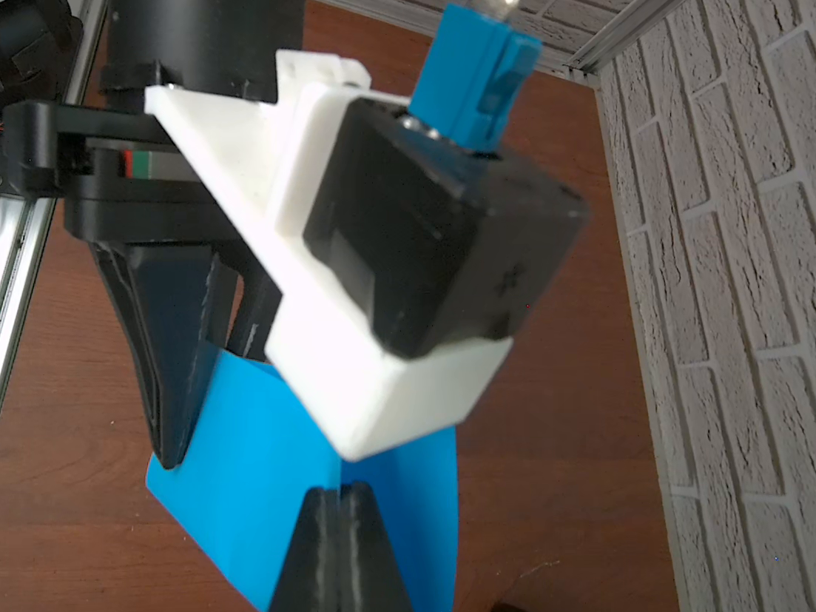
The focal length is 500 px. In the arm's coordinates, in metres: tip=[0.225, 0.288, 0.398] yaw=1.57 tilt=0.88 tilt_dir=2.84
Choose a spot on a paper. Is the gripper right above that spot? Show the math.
Paper: at (252, 488)
Where the gripper would land: (297, 497)
Gap right in the picture ~ -0.009 m
Gap up in the picture ~ 0.001 m
Picture right, in the arm's axes = (cos(yaw), sin(yaw)) = (cos(1.57), sin(1.57)) = (0.001, 1.000)
Picture up, in the arm's axes = (-sin(yaw), cos(yaw)) = (-1.000, 0.001)
Move = gap right * picture right + gap up * picture up = -0.009 * (0.001, 1.000) + 0.001 * (-1.000, 0.001) = (-0.001, -0.009) m
Goal = tip + move = (0.225, 0.288) + (-0.001, -0.009) = (0.224, 0.279) m
Length of the move = sqrt((-0.001)**2 + (-0.009)**2) = 0.009 m
Lined up (within 0.02 m)? 0.009 < 0.02, so yes
